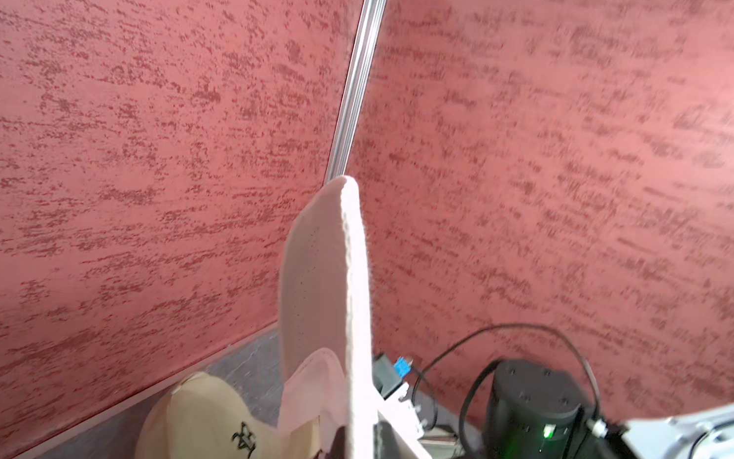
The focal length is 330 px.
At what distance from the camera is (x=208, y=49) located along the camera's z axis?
46.9 cm

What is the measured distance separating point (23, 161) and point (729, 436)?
0.678 m

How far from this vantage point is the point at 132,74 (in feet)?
1.307

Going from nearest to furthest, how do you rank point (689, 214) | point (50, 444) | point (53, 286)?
point (53, 286) < point (50, 444) < point (689, 214)

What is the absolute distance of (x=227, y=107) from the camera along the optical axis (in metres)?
0.524

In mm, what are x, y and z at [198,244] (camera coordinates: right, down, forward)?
(-289, 26, 566)

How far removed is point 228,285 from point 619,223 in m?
0.738

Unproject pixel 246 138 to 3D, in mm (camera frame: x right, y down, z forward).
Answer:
(-208, -145, 579)

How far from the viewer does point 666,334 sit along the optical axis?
57.4cm

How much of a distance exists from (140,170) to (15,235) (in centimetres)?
14.3

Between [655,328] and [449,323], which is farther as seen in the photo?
[449,323]

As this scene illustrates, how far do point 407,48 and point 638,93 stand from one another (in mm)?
429

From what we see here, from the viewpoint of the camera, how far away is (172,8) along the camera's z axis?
41.2cm

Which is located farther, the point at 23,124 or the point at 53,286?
the point at 53,286

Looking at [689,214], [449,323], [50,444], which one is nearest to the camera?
[50,444]

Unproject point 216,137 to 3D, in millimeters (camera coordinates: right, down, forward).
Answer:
(-236, -133, 527)

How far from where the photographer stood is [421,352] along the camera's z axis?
2.581ft

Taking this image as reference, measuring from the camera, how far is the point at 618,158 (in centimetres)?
58.7

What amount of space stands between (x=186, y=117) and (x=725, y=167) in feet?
2.669

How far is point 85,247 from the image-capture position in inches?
16.35

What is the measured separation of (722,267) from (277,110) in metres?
0.783

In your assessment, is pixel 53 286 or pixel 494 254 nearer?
pixel 53 286

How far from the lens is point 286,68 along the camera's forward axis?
23.82 inches
